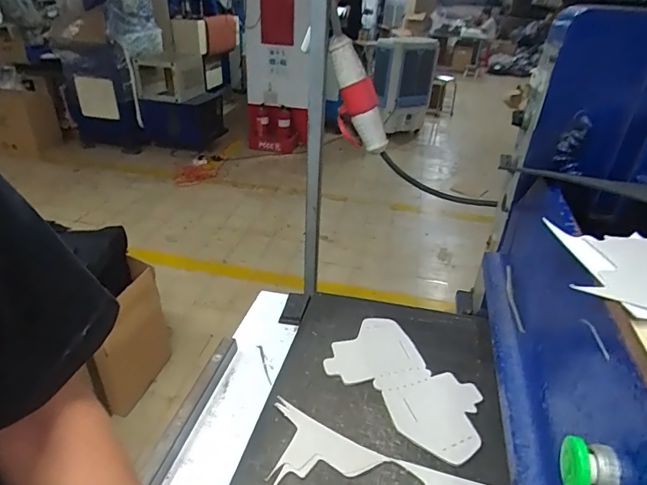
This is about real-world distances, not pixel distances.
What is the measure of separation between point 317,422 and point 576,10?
68.8 centimetres

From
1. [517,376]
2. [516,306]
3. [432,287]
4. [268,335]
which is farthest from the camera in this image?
[432,287]

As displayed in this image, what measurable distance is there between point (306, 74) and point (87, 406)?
782 millimetres

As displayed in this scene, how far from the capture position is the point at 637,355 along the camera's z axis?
286mm

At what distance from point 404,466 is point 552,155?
19.60 inches

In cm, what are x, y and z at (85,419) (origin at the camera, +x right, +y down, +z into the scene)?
(-19.7, 14.6, 35.5)

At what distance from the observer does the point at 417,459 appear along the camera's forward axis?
0.568m

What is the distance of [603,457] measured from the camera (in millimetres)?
295

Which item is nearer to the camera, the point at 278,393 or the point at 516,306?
the point at 516,306

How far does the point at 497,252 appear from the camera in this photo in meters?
0.785

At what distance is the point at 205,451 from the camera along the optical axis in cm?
61.2

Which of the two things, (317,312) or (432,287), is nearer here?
(317,312)

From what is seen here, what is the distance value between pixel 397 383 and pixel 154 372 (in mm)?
1813

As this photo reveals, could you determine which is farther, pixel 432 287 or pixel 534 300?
pixel 432 287

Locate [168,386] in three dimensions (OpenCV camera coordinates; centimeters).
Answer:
(-75.0, 69.8, 208.2)

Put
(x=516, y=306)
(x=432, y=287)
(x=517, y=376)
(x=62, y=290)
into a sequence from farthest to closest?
(x=432, y=287), (x=516, y=306), (x=517, y=376), (x=62, y=290)

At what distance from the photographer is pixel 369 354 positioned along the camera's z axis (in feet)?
2.393

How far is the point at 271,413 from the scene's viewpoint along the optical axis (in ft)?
2.056

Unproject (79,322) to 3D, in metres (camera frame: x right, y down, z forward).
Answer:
(-0.194, 0.064, 0.342)

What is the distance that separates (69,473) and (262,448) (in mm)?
291

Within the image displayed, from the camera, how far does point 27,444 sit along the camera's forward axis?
1.099 feet

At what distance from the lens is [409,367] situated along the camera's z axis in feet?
2.304

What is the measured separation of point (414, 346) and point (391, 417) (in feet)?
0.514
